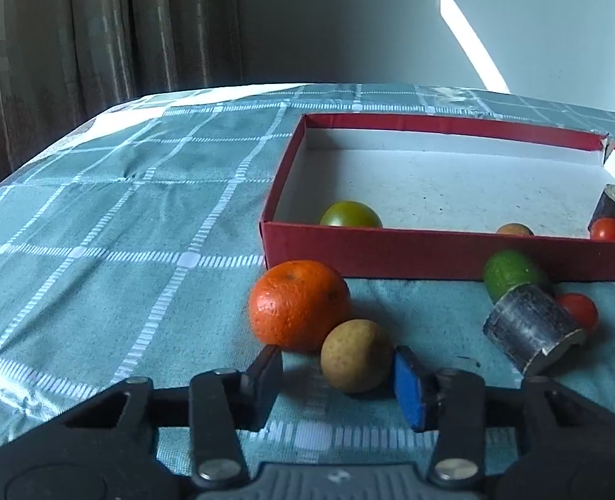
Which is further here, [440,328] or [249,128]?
[249,128]

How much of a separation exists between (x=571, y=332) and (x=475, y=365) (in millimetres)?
47

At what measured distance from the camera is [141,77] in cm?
91.9

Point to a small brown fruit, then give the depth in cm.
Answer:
(357,356), 14.6 cm

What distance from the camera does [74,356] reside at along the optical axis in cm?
17.8

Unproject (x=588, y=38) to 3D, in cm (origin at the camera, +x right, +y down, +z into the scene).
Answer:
(75.2, -58.7, 78.9)

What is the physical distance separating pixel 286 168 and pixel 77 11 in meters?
0.777

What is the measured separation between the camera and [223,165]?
353 millimetres

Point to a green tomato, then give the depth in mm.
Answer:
(351,214), 214 mm

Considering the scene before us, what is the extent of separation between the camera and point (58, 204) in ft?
1.042

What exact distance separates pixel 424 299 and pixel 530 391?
0.401ft

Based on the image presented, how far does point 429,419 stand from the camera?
94 mm

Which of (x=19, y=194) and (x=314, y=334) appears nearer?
(x=314, y=334)

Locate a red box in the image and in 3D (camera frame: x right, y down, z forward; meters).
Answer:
(486, 255), at (0.093, 0.003, 0.195)

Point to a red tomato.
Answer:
(579, 310)

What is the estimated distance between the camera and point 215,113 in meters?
0.498

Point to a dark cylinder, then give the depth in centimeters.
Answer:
[532,329], 14.4 centimeters

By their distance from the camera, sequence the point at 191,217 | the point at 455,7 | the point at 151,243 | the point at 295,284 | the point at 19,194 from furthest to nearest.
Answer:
1. the point at 455,7
2. the point at 19,194
3. the point at 191,217
4. the point at 151,243
5. the point at 295,284

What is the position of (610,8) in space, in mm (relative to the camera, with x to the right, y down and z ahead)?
(798, -663, 708)

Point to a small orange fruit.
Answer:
[513, 228]

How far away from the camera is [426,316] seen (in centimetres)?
19.3

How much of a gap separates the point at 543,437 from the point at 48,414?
18.8 cm

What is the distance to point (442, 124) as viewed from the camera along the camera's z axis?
345mm
